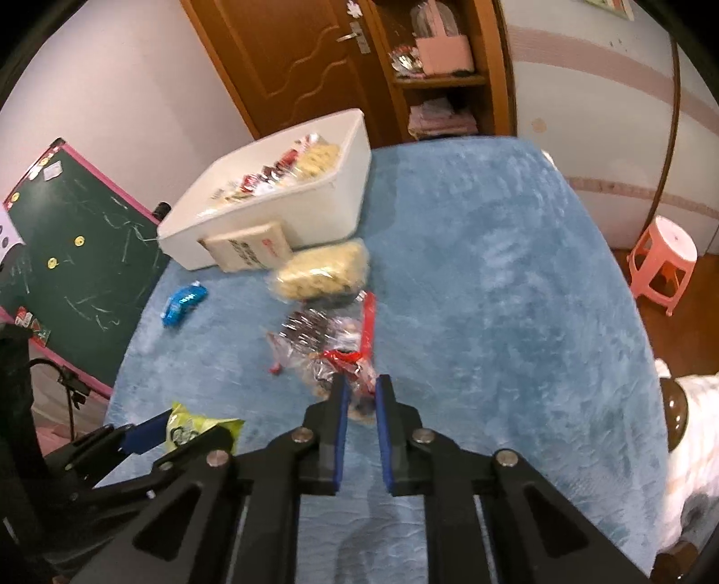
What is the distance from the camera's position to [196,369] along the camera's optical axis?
260mm

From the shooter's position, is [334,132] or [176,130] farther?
[176,130]

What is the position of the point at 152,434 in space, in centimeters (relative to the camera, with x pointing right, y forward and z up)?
(-14.1, 12.9, -9.3)

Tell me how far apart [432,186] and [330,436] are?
32.5 cm

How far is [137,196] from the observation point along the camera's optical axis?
0.765m

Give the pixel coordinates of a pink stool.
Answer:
[662, 261]

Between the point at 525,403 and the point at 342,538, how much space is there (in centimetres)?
15.6

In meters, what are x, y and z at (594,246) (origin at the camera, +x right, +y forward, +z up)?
(0.239, 0.203, 0.051)

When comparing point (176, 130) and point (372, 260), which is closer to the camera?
point (372, 260)

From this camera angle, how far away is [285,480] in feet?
0.189

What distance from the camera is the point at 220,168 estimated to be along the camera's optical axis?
18.51 inches

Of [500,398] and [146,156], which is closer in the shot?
[500,398]

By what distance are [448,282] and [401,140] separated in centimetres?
143.9

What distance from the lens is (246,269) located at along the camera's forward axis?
0.335m

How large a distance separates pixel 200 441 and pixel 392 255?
0.751 feet

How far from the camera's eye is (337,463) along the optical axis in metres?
0.070

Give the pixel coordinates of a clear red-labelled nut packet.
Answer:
(346, 359)

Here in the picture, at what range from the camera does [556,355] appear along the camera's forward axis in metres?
0.162

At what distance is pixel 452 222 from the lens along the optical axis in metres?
0.277

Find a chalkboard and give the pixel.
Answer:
(71, 252)
